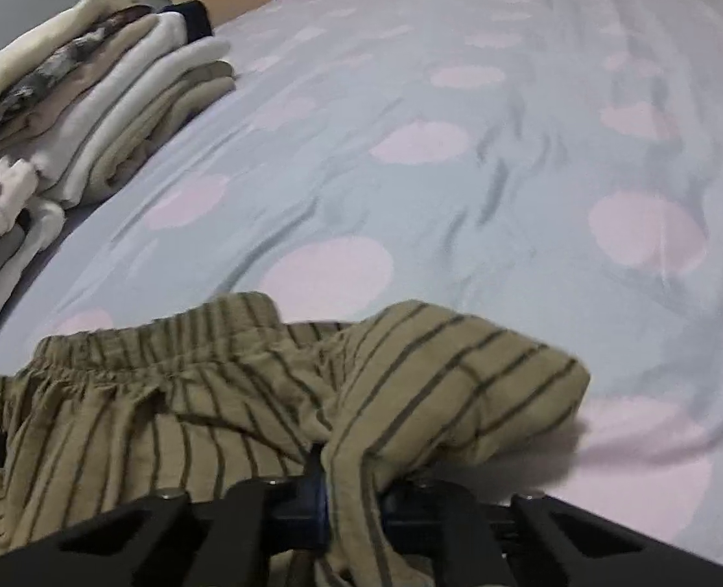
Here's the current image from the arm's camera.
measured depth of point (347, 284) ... 25.3 cm
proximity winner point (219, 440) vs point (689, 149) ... point (219, 440)
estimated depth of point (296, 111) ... 45.2 cm
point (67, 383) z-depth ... 16.7 cm
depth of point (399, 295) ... 23.9 cm
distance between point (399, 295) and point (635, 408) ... 12.3 cm
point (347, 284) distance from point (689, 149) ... 26.5 cm
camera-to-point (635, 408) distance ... 16.5 cm
